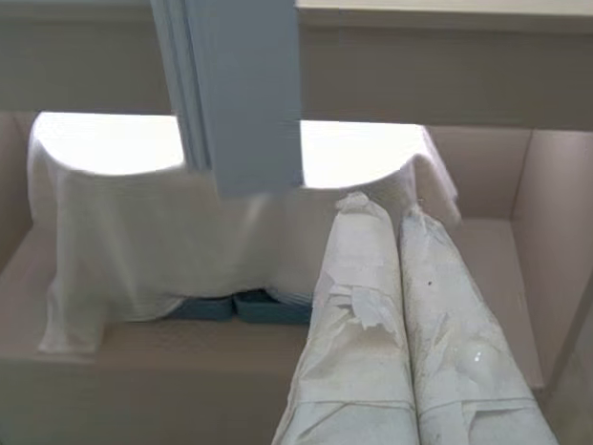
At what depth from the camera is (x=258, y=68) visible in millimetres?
247

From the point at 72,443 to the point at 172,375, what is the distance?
29.2 centimetres

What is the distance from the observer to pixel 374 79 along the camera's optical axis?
1.747ft

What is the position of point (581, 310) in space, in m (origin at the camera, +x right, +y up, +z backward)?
(0.331, -0.102, -0.690)

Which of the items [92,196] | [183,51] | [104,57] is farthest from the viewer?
[92,196]

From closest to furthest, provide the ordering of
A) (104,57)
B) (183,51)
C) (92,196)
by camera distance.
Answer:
1. (183,51)
2. (104,57)
3. (92,196)

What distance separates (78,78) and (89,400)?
0.541 metres

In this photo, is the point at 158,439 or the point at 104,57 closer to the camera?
the point at 104,57

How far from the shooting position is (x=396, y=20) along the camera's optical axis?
0.493 meters

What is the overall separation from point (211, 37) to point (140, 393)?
759mm

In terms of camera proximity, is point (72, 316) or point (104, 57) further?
point (72, 316)

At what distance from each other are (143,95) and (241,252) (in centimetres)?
28.4

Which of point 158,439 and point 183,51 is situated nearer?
point 183,51

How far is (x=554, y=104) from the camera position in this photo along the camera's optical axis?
0.531 m

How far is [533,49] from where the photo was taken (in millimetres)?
499

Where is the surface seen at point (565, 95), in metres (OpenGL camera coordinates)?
(0.232, 0.108, -0.524)

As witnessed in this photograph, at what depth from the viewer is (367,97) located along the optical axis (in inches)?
21.48

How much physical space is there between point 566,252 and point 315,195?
319 millimetres

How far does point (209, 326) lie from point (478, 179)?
0.506 meters

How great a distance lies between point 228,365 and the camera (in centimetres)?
85.0

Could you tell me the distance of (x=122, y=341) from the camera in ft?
2.911

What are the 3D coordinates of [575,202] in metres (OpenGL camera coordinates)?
(0.335, 0.024, -0.722)

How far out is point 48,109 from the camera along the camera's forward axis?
59.8cm
